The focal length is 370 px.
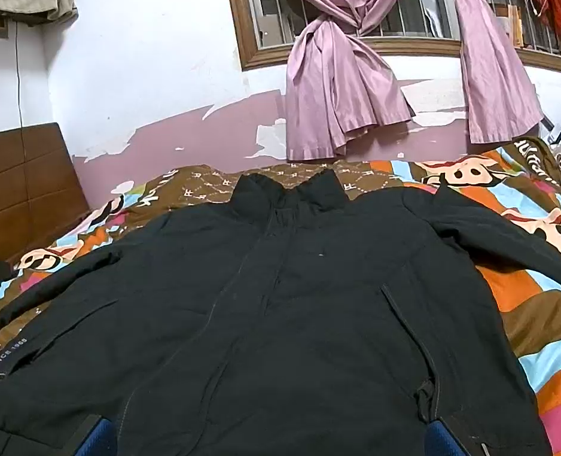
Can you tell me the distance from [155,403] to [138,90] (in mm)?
1552

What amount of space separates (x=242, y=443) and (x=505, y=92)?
157.3 centimetres

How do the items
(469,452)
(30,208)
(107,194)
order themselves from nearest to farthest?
1. (469,452)
2. (30,208)
3. (107,194)

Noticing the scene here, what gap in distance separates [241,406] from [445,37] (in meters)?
1.644

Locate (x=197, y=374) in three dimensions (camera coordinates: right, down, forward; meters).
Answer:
(-0.053, 0.092, 0.217)

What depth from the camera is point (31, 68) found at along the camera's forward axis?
129.1cm

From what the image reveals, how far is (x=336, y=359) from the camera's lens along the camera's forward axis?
8.92 inches

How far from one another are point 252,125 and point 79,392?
4.500 feet

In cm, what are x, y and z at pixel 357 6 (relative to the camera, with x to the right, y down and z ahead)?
(30.1, -90.4, 125.5)

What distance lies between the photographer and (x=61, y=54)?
1.404 m

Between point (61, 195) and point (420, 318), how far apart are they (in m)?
1.536

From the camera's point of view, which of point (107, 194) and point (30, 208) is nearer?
point (30, 208)

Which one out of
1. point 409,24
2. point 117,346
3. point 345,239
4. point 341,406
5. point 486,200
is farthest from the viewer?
point 409,24

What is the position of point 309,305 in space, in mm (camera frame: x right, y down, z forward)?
(26, 68, 320)

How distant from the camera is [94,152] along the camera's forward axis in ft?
5.097

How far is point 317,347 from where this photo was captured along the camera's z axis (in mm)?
243

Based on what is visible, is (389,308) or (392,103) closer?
(389,308)

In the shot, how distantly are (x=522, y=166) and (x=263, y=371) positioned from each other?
1286mm

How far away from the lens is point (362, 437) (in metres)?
0.156

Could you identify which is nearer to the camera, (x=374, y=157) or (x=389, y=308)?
(x=389, y=308)

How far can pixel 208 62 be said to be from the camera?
1.408 meters

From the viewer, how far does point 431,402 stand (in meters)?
0.200

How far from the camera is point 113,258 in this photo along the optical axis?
1.728 ft
